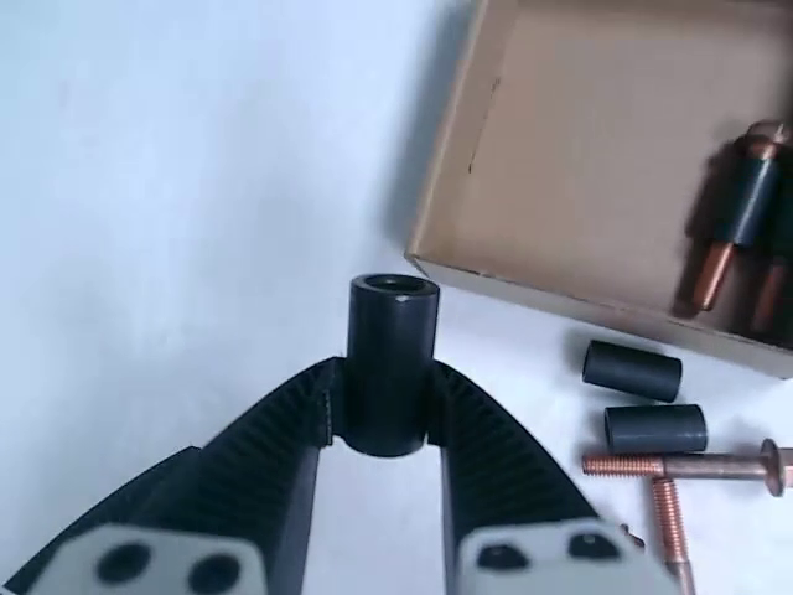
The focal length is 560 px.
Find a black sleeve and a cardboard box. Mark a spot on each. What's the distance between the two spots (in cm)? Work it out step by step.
Black sleeve: at (394, 335), depth ≈ 11.9 cm
Cardboard box: at (545, 291), depth ≈ 19.4 cm
Offset across the image ≈ 5.2 cm
Depth offset = 19.4 − 11.9 = 7.5 cm
Distance = √(offset across the image² + depth offset²) = √(5.2² + 7.5²) = 9.1 cm
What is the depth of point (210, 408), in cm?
27.2
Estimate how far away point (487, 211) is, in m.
0.250
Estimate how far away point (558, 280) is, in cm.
23.8
